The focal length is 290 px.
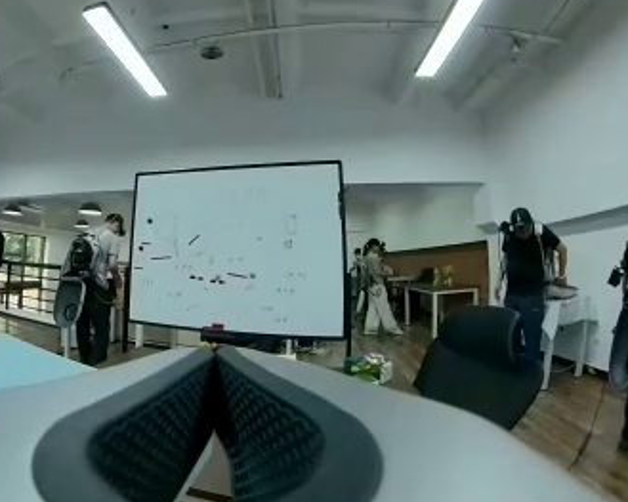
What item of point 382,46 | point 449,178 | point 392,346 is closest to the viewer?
point 382,46

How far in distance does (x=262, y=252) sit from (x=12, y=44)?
4141mm

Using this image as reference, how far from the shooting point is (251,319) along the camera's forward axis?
4.842ft

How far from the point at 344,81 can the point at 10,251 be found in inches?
274.30

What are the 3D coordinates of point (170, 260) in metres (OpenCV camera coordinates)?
(-0.783, 0.069, 1.473)

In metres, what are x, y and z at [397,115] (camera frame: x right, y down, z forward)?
(1.246, -1.826, 3.884)

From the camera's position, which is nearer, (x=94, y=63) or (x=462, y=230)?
(x=94, y=63)

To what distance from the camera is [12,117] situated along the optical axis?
113.86 inches

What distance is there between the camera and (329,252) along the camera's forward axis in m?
1.507

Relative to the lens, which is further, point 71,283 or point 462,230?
point 462,230

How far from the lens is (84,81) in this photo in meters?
2.846

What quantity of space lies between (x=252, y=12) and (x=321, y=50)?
1.064 metres

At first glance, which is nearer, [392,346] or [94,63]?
[94,63]

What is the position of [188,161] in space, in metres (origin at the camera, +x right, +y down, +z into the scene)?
(-1.651, -1.205, 3.482)

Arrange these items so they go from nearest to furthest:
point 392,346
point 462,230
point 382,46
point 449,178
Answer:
point 382,46, point 449,178, point 392,346, point 462,230

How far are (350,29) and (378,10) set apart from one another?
1.343ft

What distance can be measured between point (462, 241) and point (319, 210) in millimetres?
4173

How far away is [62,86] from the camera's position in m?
2.798

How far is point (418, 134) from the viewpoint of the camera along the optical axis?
12.773 feet

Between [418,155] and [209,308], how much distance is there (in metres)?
3.495

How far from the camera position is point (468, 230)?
15.484 ft

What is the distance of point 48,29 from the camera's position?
1787 millimetres

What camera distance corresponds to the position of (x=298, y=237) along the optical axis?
1.506m
